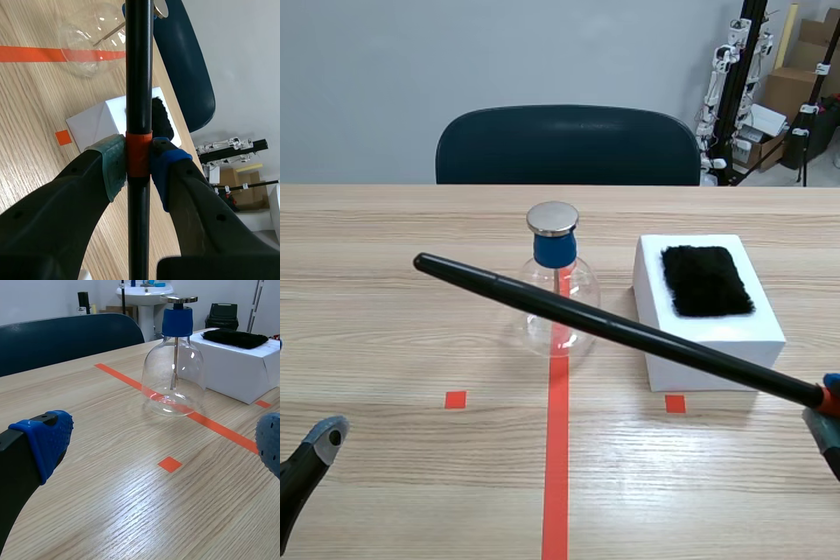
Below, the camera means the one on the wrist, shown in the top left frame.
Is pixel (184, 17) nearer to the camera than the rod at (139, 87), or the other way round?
The rod at (139, 87)
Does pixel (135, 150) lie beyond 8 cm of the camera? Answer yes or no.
Yes
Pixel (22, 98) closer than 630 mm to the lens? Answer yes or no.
Yes
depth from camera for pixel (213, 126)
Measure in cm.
189.8 cm
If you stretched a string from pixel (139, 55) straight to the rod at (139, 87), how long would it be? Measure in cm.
1.4 cm
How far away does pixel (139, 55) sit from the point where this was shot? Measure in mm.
104 mm
